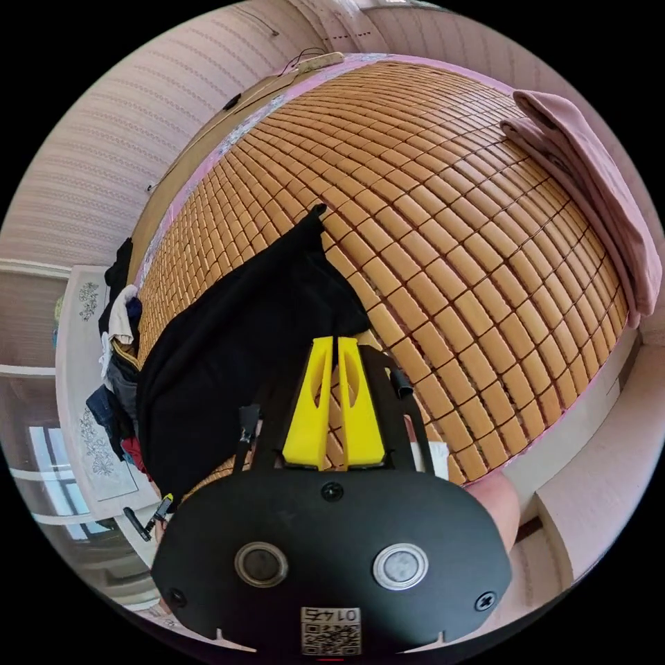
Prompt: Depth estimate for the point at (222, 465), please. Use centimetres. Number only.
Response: 29.6

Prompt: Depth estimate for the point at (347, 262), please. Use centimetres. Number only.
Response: 21.2

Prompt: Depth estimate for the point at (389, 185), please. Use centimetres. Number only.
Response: 19.2

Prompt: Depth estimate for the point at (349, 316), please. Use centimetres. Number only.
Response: 20.7

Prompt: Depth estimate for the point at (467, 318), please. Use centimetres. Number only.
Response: 16.2

